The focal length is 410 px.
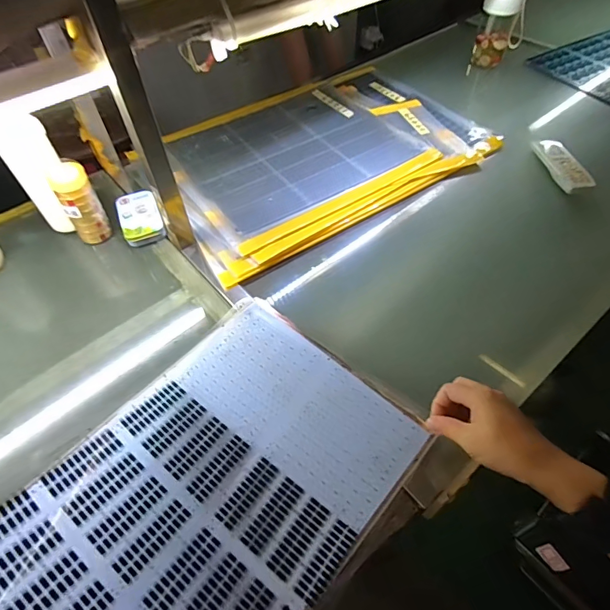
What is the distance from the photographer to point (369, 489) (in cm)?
42.7

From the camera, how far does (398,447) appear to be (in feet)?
1.459

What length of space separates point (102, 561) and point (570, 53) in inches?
52.05

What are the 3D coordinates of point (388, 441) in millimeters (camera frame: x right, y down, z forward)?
(92, 151, 450)

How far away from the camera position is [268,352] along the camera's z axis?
20.48 inches

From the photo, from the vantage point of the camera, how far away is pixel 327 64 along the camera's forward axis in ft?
6.034

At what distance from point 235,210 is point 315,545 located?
0.506 meters

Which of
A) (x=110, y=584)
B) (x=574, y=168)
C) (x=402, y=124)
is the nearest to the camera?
(x=110, y=584)

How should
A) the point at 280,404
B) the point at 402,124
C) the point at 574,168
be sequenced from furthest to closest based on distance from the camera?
the point at 402,124, the point at 574,168, the point at 280,404

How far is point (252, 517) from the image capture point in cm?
41.3

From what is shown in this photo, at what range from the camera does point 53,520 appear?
359mm

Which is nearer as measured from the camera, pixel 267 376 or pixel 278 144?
pixel 267 376

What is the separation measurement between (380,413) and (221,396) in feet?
0.616

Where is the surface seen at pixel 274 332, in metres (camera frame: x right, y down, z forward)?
(-0.040, 0.037, 0.535)

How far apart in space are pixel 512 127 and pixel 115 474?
108.9 centimetres

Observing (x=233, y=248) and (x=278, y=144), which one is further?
(x=278, y=144)

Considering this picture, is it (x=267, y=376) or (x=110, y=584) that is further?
(x=267, y=376)

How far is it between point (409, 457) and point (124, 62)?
0.524 m

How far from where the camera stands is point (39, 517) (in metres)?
0.354

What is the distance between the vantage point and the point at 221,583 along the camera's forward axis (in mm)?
376

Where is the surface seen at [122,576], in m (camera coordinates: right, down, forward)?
(-0.161, 0.240, 0.359)

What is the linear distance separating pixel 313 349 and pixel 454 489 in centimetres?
22.6

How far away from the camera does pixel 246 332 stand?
1.767ft
